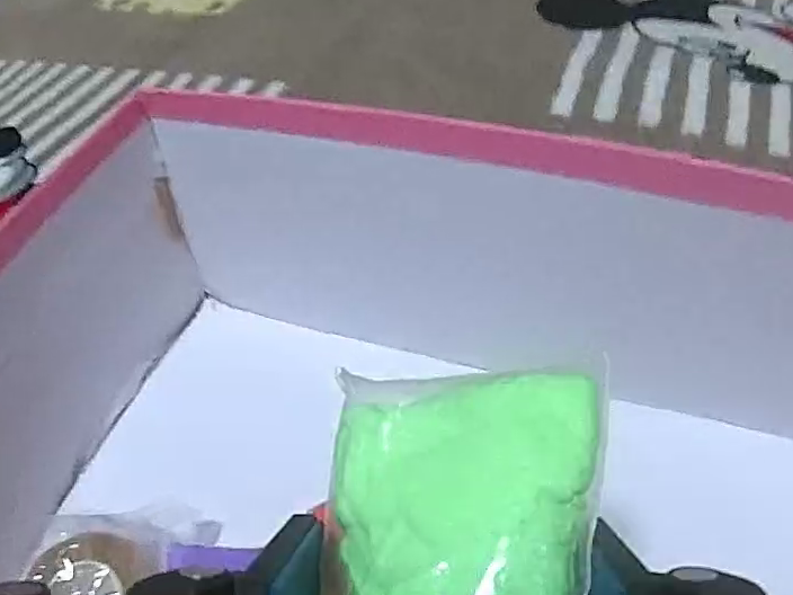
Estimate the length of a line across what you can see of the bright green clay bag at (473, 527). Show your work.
True size: about 4.0 cm
Edge pixels: (329, 508), (591, 544)
Size in the image = sqrt((591 - 329)^2 + (544 - 508)^2) = 264 px
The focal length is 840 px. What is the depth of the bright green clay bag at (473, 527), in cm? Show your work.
Depth = focal length * true size / size in the image = 840 * 4.0 / 264 = 12.7 cm
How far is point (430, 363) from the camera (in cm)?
31.6
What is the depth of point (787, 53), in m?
0.47
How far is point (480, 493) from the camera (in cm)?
12.3
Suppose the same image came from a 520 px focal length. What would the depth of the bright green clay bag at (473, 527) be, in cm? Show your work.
Depth = focal length * true size / size in the image = 520 * 4.0 / 264 = 7.9 cm
